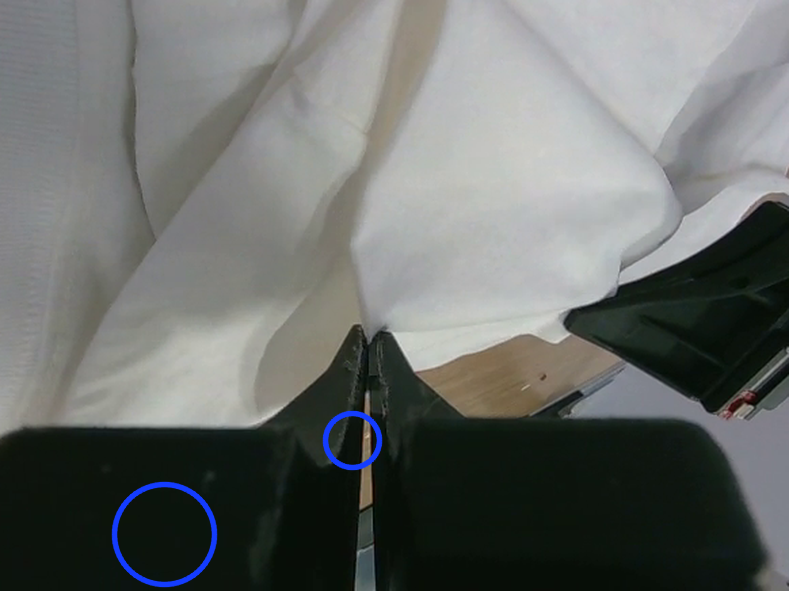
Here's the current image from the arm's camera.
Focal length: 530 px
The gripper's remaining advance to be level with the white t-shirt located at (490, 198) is five centimetres.
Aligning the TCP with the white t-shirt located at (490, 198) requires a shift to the right.
